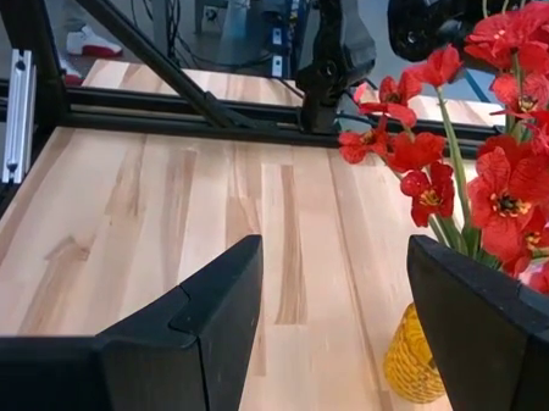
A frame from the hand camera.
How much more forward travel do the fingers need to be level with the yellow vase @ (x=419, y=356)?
About 0.156 m along the axis.
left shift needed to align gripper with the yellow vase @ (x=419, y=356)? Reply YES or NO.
NO
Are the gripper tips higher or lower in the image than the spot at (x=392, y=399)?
The gripper tips are higher in the image.
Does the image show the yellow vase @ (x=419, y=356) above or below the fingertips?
In the image, the yellow vase @ (x=419, y=356) is below the fingertips.
